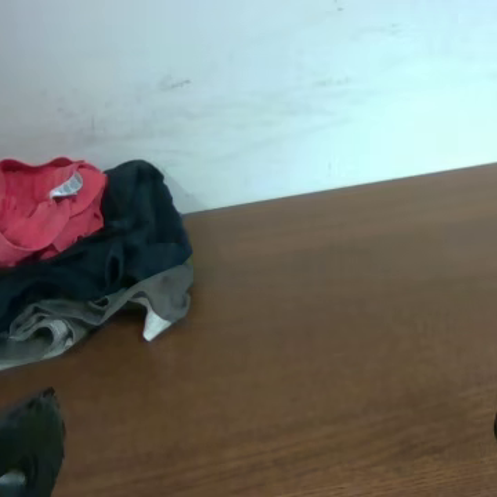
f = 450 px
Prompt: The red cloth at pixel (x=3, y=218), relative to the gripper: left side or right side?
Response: left

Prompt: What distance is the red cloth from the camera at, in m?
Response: 0.408 metres

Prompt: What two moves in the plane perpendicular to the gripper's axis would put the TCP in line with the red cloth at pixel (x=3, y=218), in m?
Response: left 0.256 metres; down 0.082 metres

